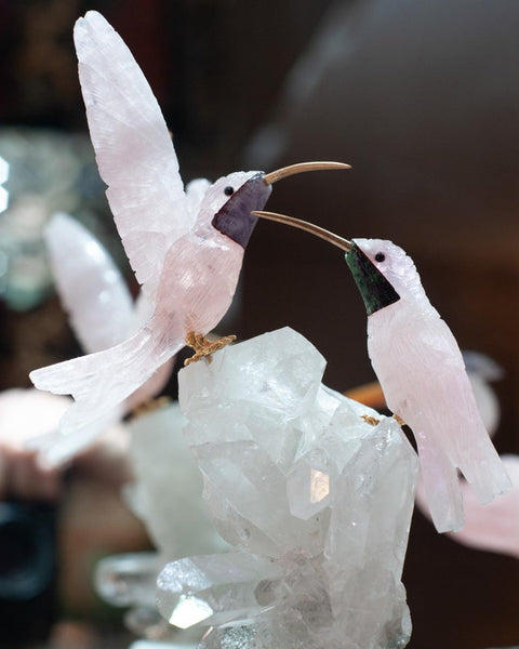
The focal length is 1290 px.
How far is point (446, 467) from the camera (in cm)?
37.8
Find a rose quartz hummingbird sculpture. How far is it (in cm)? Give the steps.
Location: (154, 228)
Edges: (111, 27), (134, 391)
Size in the image = sqrt((134 - 111)^2 + (391 - 27)^2) = 365 px
Real size: about 11.0 cm
Distance = focal length * real size / size in the image = 1290 * 11.0 / 365 = 38.9 cm
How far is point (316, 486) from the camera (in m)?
0.37
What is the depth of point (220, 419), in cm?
38.9
